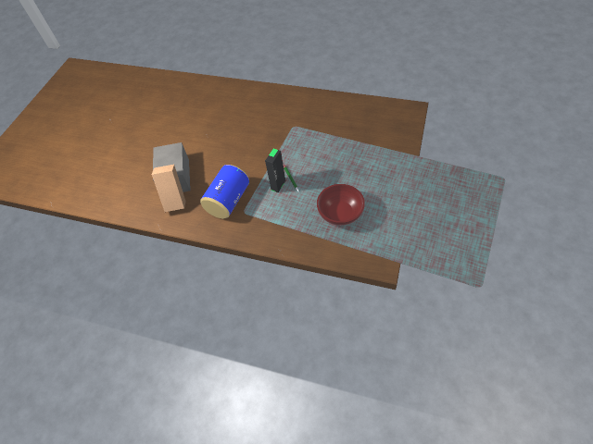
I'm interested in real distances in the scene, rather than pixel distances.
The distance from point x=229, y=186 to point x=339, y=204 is 257 millimetres.
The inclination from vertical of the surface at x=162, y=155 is 90 deg.
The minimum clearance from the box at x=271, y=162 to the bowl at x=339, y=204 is 105 millimetres.
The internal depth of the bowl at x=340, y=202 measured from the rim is 33 millimetres.
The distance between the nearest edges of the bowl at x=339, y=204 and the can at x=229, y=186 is 172 millimetres.
